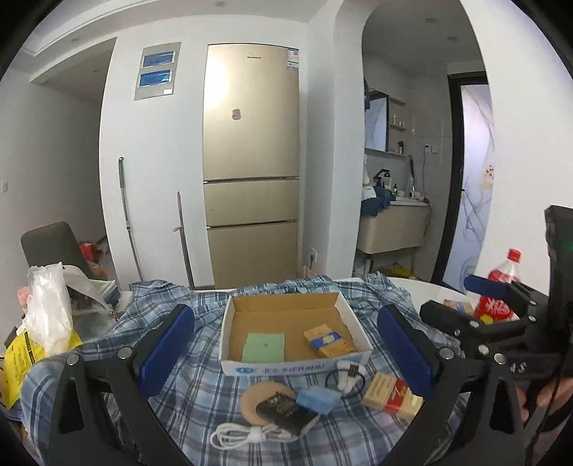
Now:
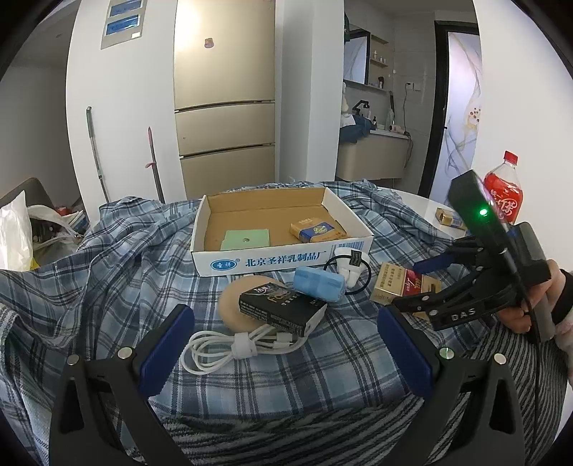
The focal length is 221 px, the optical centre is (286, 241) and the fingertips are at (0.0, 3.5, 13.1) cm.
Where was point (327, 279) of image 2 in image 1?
[321, 401]
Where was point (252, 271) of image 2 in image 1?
[268, 375]
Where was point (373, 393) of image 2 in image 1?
out of view
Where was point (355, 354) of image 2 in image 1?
[338, 448]
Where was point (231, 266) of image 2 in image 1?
[251, 371]
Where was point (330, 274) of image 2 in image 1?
[326, 393]
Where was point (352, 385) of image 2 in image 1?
out of view
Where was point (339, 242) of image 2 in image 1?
[341, 357]
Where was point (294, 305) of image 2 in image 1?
[295, 416]
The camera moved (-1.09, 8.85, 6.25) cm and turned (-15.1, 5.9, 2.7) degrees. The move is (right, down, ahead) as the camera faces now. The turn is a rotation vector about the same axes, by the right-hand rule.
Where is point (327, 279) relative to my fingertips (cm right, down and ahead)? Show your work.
Match in image 1: (321, 401)
Lens distortion: too large to triangulate
Estimated depth ≈ 17.6 cm
Right of the camera = (x - centre x) · depth / focal length = (327 - 286) · 17.6 / 221 = 3.3 cm
Down from the camera = (y - centre y) · depth / focal length = (279 - 241) · 17.6 / 221 = 3.0 cm
From the fingertips = (right, down, depth) - fingertips = (3.3, 3.0, 17.6) - (0.0, 3.5, 13.1) = (3.3, -0.5, 4.5) cm
Would closing now pinch that exact spot? no
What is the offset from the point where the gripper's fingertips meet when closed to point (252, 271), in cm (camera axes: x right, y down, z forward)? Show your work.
Match in image 1: (268, 375)
Lens distortion: too large to triangulate
Estimated depth ≈ 27.3 cm
Right of the camera = (x - centre x) · depth / focal length = (252 - 286) · 27.3 / 221 = -4.2 cm
Down from the camera = (y - centre y) · depth / focal length = (271 - 241) · 27.3 / 221 = 3.7 cm
From the fingertips = (right, down, depth) - fingertips = (-4.2, 3.7, 27.3) - (0.0, 3.5, 13.1) = (-4.2, 0.2, 14.2) cm
Would closing now pinch that exact spot? no
